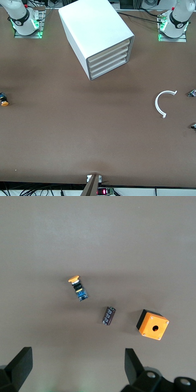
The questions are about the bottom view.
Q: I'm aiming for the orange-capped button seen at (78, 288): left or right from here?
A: Left.
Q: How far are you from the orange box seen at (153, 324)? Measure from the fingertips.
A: ~42.7 centimetres.
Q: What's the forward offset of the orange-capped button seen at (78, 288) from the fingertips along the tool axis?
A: ~35.9 centimetres.
